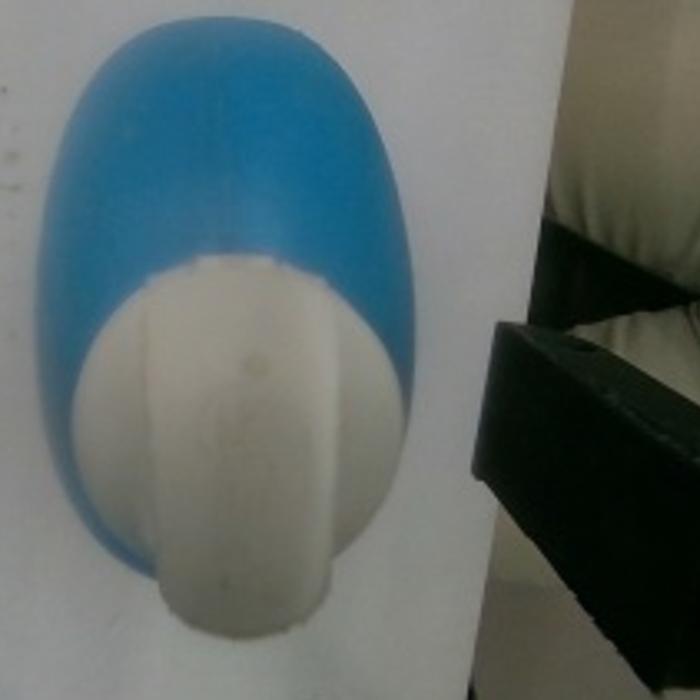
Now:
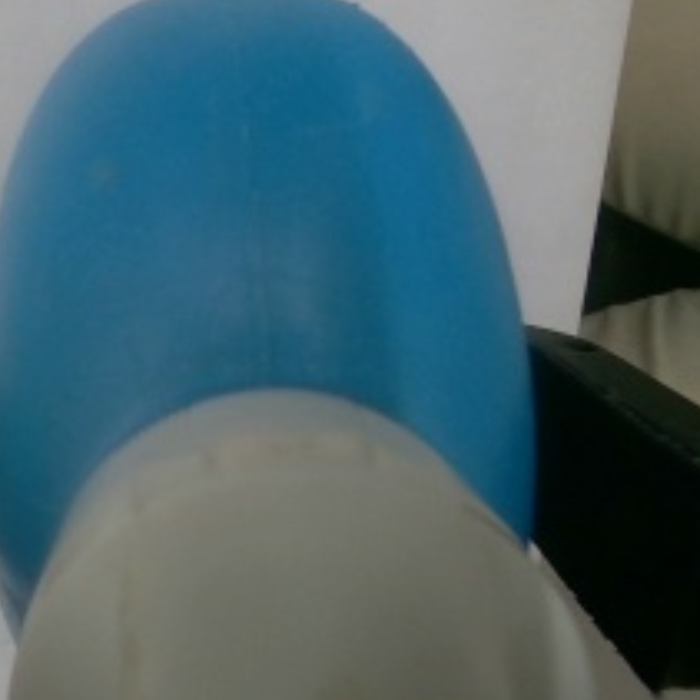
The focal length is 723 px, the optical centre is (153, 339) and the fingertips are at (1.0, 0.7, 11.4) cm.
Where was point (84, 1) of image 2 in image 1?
[103, 32]
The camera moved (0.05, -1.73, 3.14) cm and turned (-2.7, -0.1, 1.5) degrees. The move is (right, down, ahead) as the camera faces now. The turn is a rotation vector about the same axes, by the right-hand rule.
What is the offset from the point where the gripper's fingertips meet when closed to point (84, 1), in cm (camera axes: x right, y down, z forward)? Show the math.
In image 1: (103, 32)
Lens distortion: small
Without the rotation = (103, 32) rotated by (2.7, 0.1, -1.5) degrees = (95, -8)
Disparity in x = 95 - 84 = 11 px
Pixels from centre = 95 - 153 = -58 px
Depth = (focal length × move right - pixels from centre × move ahead) / disparity = (723 × 0.05 - (-58) × 3.14) / 11 = (36.15 - (-182.12)) / 11 = 218.27 / 11 = 19.8 cm
Right of the camera = (x - centre x) × depth / focal length = (84 - 153) × 19.8 / 723 = -1.9 cm
Down from the camera = (y - centre y) × depth / focal length = (1 - 339) × 19.8 / 723 = -9.3 cm
From the fingertips = (right, down, depth) - fingertips = (-1.9, -9.3, 19.8) - (1.0, 0.7, 11.4) = (-2.9, -10.0, 8.4) cm
Between the fingers? no
